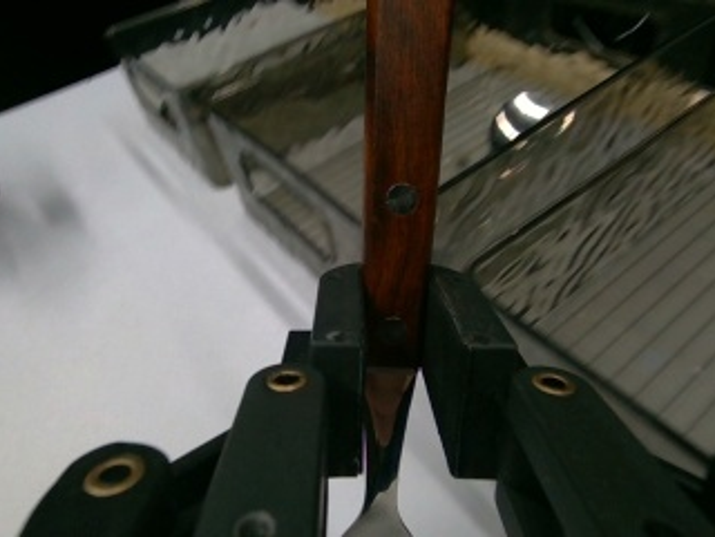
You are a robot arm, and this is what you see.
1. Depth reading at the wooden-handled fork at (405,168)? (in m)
about 0.081 meters
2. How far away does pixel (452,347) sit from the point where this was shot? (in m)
about 0.076 meters
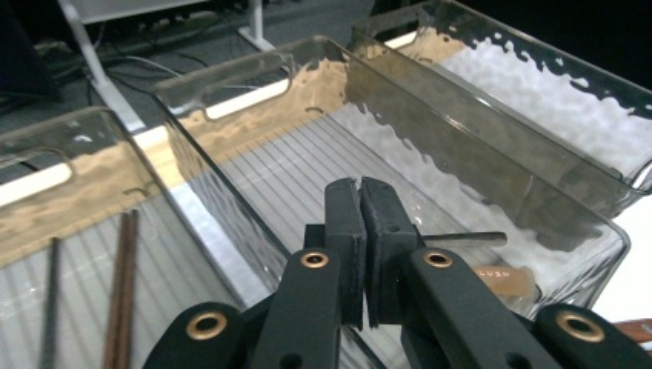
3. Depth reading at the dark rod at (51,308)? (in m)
about 0.192 meters
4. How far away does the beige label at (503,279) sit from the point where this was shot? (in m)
about 0.222 meters
